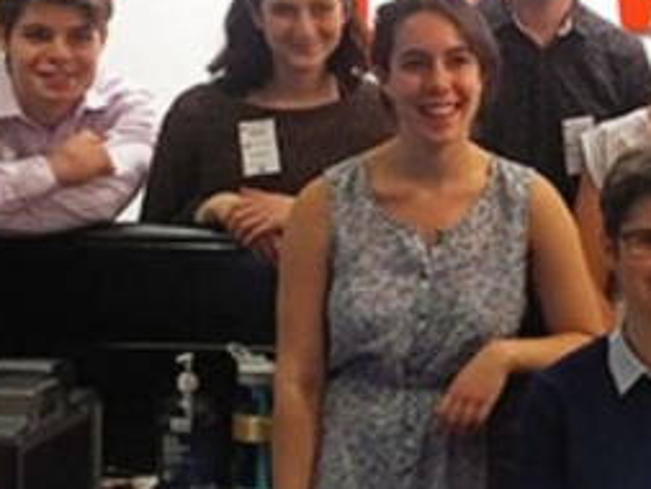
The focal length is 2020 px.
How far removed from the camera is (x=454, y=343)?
103 inches

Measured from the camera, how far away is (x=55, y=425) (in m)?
2.87

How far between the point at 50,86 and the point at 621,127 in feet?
3.44

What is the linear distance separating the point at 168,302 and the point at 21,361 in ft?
0.97

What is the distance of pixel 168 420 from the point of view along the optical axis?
3.31m

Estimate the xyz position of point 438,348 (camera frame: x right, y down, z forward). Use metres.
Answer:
(0.15, 0.13, 2.63)

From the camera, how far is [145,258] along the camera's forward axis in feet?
11.1

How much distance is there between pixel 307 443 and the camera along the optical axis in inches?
105

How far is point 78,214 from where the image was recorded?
3478 mm

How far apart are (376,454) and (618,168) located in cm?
55

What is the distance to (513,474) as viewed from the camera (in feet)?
8.55

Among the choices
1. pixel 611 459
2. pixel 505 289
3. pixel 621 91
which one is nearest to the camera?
pixel 611 459

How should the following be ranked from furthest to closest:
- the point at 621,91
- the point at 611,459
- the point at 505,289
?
the point at 621,91 → the point at 505,289 → the point at 611,459

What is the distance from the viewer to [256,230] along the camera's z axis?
10.7ft

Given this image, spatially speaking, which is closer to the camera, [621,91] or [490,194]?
[490,194]

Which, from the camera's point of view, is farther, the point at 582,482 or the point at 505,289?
the point at 505,289

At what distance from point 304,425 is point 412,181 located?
1.15ft

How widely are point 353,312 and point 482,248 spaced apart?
0.61ft

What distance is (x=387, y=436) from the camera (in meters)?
2.65

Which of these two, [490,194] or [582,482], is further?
[490,194]

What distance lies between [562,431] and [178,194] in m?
1.37

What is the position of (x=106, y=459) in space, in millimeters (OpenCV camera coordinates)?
(-356, 354, 3412)

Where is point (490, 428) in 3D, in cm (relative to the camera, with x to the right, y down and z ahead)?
(22, 24, 266)
